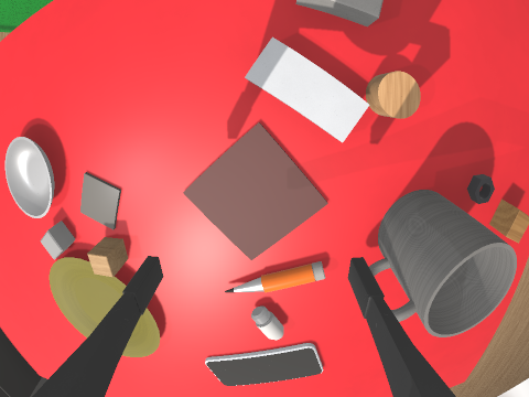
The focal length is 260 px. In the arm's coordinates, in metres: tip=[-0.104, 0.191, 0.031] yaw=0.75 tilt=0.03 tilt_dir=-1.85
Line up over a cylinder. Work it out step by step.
Cylinder: at (393, 95)
Going straight down, the gripper lands at: (262, 205)
Gap right in the picture ≈ 0.094 m
Gap up in the picture ≈ 0.094 m
Picture right, in the arm's axes = (cos(yaw), sin(yaw)) = (cos(0.75), sin(0.75)) = (0.732, 0.682)
Picture up, in the arm's axes = (-sin(yaw), cos(yaw)) = (-0.682, 0.732)
Move = gap right × picture right + gap up × picture up = 0.094 × (0.732, 0.682) + 0.094 × (-0.682, 0.732) = (0.005, 0.133) m
Target = tip + move = (-0.104, 0.191) + (0.005, 0.133) = (-0.099, 0.324) m
Distance to move = √(0.005² + 0.133²) = 0.133 m
Lined up to begin with (within 0.02 m)? 0.133 ≥ 0.02, so no
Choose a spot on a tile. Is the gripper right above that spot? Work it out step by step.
Tile: at (255, 193)
Going straight down, the gripper lands at: (262, 205)
Gap right in the picture ≈ -0.005 m
Gap up in the picture ≈ 0.010 m
Picture right, in the arm's axes = (cos(yaw), sin(yaw)) = (cos(0.75), sin(0.75)) = (0.732, 0.682)
Picture up, in the arm's axes = (-sin(yaw), cos(yaw)) = (-0.682, 0.732)
Move = gap right × picture right + gap up × picture up = -0.005 × (0.732, 0.682) + 0.010 × (-0.682, 0.732) = (-0.010, 0.004) m
Target = tip + move = (-0.104, 0.191) + (-0.010, 0.004) = (-0.114, 0.195) m
Distance to move = √((-0.010)² + 0.004²) = 0.011 m
Lined up (within 0.02 m)? 0.011 < 0.02, so yes
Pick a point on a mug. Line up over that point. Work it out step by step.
Mug: at (433, 253)
Going straight down, the gripper lands at: (262, 205)
Gap right in the picture ≈ 0.115 m
Gap up in the picture ≈ -0.002 m
Picture right, in the arm's axes = (cos(yaw), sin(yaw)) = (cos(0.75), sin(0.75)) = (0.732, 0.682)
Picture up, in the arm's axes = (-sin(yaw), cos(yaw)) = (-0.682, 0.732)
Move = gap right × picture right + gap up × picture up = 0.115 × (0.732, 0.682) + (-0.002) × (-0.682, 0.732) = (0.086, 0.077) m
Target = tip + move = (-0.104, 0.191) + (0.086, 0.077) = (-0.018, 0.268) m
Distance to move = √(0.086² + 0.077²) = 0.115 m
Lined up to begin with (within 0.02 m)? 0.115 ≥ 0.02, so no
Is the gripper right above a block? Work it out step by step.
Block: at (308, 89)
Going straight down, the gripper lands at: (262, 205)
Gap right in the picture ≈ 0.032 m
Gap up in the picture ≈ 0.093 m
Picture right, in the arm's axes = (cos(yaw), sin(yaw)) = (cos(0.75), sin(0.75)) = (0.732, 0.682)
Picture up, in the arm's axes = (-sin(yaw), cos(yaw)) = (-0.682, 0.732)
Move = gap right × picture right + gap up × picture up = 0.032 × (0.732, 0.682) + 0.093 × (-0.682, 0.732) = (-0.040, 0.090) m
Target = tip + move = (-0.104, 0.191) + (-0.040, 0.090) = (-0.144, 0.281) m
Distance to move = √((-0.040)² + 0.090²) = 0.098 m
Lined up (within 0.02 m)? 0.098 ≥ 0.02, so no
